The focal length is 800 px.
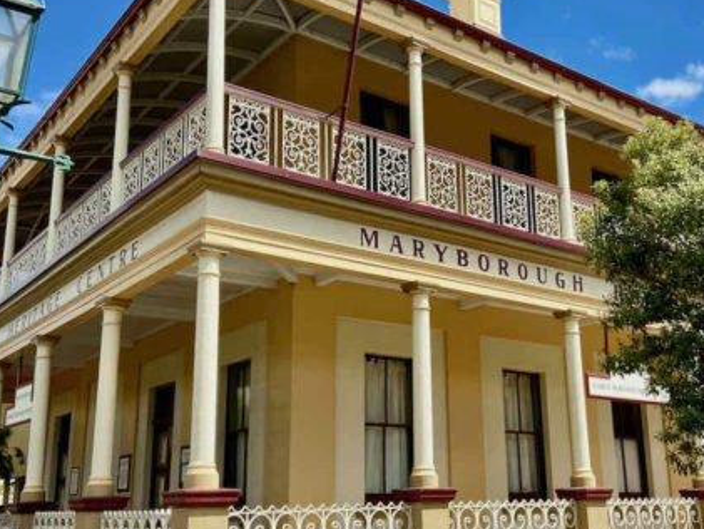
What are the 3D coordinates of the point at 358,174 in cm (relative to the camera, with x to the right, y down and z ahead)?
(9, -105, 951)

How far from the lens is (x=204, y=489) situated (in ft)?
23.2

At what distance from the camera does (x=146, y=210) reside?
29.4 ft

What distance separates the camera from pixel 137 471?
43.9ft

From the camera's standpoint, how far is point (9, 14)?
14.3 ft

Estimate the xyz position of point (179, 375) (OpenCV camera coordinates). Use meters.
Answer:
(-2.68, 1.75, 12.69)

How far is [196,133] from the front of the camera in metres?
8.80

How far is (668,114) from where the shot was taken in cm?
1280

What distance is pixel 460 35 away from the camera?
1053 cm

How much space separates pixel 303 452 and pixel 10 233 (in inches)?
301

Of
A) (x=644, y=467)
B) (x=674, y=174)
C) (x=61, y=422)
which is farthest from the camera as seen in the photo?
(x=61, y=422)

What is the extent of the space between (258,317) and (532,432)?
480cm

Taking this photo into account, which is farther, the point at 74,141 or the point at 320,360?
the point at 74,141

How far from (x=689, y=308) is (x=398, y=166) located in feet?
14.8

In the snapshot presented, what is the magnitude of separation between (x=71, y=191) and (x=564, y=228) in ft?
35.1

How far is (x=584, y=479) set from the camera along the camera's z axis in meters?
9.67

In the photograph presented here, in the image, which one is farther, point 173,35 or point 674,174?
point 173,35

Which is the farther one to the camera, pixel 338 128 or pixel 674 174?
pixel 338 128

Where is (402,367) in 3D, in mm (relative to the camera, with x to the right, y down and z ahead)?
(711, 1450, 11199)

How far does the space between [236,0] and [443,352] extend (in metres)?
5.50

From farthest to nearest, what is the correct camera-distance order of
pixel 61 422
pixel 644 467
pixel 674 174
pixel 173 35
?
pixel 61 422 → pixel 644 467 → pixel 173 35 → pixel 674 174

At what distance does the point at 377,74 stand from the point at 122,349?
683 cm

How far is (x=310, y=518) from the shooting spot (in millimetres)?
9611
